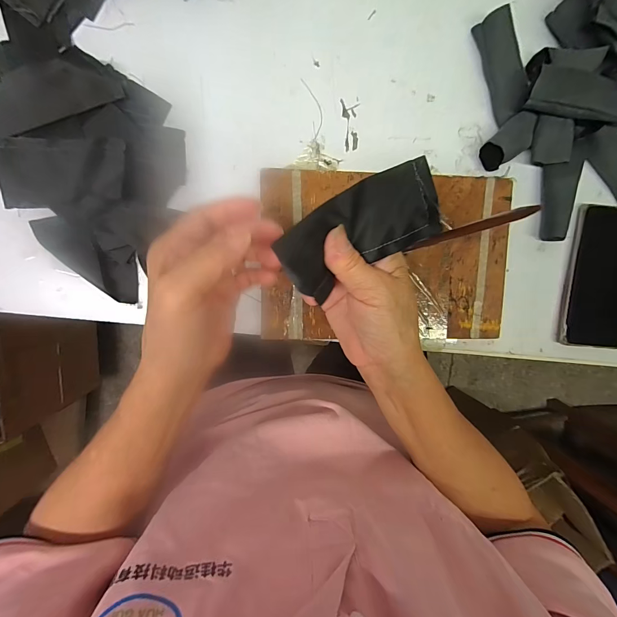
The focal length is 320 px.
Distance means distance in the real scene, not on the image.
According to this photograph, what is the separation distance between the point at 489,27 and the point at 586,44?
9.6cm

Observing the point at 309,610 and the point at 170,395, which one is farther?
the point at 170,395

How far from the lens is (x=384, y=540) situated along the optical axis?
202 mm

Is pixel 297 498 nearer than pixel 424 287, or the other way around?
pixel 297 498

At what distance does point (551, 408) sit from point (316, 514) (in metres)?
1.374

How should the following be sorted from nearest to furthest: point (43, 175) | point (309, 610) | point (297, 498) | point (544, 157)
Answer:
1. point (309, 610)
2. point (297, 498)
3. point (43, 175)
4. point (544, 157)

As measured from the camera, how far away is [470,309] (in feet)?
1.204

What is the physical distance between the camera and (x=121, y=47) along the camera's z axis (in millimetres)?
321

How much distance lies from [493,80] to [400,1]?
12.6 cm

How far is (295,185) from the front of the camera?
0.336 meters

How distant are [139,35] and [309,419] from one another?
1.344 ft

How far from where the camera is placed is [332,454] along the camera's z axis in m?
0.279

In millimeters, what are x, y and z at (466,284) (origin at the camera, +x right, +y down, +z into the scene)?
(178, -27, 364)

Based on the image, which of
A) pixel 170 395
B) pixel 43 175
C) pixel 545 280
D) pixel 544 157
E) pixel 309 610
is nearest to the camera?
pixel 309 610

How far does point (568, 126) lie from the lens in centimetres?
32.7

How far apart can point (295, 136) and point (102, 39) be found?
20.8 centimetres

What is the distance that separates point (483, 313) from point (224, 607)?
0.349m

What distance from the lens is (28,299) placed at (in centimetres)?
33.8

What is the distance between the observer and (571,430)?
3.810ft

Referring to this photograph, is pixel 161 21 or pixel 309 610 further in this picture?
pixel 161 21

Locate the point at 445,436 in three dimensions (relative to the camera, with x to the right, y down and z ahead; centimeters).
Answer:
(10.6, 9.9, 25.0)

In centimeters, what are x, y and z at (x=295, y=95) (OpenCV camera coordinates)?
(-1.4, -22.3, 33.8)

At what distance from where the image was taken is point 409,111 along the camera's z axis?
13.78 inches
